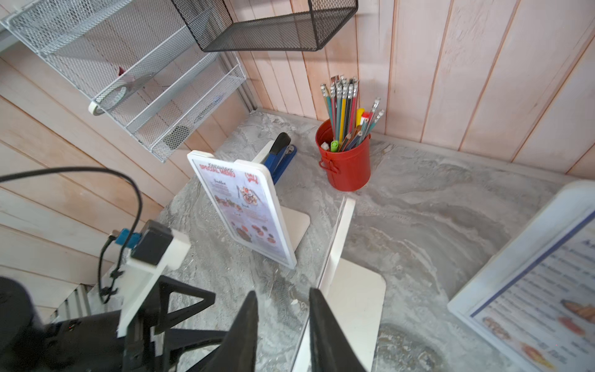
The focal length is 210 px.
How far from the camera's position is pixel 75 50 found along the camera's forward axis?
435 millimetres

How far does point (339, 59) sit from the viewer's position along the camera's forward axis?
45.5 centimetres

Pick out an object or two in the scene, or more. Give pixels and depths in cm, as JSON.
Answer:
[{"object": "blue stapler", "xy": [280, 154], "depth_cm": 51.9}]

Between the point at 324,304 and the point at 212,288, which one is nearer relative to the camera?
the point at 324,304

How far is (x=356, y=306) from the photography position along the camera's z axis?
32.8 cm

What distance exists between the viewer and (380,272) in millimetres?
342

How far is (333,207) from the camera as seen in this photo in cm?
43.5

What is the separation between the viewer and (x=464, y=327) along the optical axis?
0.902ft

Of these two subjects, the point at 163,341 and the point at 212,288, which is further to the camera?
the point at 212,288

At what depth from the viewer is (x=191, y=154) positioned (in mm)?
339

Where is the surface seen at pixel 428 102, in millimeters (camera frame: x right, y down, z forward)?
(277, -146, 401)

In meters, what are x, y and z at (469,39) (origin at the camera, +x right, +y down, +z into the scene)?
(0.271, -0.197, 0.305)

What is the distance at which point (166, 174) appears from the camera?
2.204ft

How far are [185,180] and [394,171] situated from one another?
2.105 feet

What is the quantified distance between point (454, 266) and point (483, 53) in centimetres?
29.7

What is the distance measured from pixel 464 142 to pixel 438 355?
351 mm

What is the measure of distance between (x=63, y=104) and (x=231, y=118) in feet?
1.414
